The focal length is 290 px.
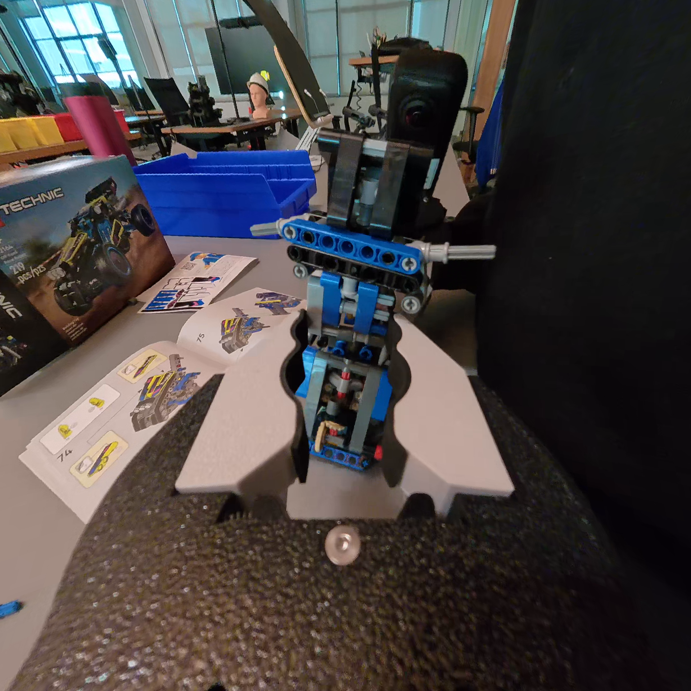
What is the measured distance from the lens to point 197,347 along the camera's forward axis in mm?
285

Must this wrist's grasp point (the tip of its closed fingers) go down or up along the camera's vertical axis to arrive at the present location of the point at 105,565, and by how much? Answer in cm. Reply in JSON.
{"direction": "down", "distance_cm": 5.3}

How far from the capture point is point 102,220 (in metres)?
0.319

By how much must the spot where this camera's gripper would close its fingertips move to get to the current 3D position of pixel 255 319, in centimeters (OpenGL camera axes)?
(-9.3, 1.3, -14.7)

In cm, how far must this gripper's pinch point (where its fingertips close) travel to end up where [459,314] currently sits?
20.7

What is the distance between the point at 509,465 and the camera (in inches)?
2.65

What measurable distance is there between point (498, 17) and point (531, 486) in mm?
4257

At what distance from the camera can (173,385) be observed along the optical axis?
0.773 feet

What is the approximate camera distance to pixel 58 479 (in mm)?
195

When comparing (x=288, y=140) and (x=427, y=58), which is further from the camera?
(x=288, y=140)

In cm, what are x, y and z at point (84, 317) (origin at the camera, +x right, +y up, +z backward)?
(-27.6, 2.9, -30.7)

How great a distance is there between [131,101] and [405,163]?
640.3cm

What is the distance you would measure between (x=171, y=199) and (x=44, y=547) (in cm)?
49.1

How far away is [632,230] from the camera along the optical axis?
4.83 inches

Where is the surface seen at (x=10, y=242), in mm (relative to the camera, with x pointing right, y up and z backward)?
(-281, 86, -243)

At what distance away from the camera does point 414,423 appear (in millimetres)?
78

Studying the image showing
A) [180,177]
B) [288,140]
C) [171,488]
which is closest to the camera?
[171,488]

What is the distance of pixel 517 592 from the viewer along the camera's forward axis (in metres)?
0.045

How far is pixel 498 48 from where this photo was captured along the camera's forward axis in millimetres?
2803

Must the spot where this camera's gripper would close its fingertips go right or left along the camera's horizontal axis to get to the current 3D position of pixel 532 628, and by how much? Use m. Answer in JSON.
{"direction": "right", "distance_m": 0.027}

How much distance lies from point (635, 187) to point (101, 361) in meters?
0.402

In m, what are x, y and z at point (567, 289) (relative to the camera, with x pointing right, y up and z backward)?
(0.118, 0.030, -0.153)

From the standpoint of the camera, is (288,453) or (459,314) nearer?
(288,453)

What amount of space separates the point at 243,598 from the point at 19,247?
14.03 inches

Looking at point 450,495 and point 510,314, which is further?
point 510,314

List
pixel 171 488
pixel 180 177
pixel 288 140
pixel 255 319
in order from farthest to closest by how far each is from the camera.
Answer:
pixel 288 140
pixel 180 177
pixel 255 319
pixel 171 488

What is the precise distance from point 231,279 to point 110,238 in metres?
0.133
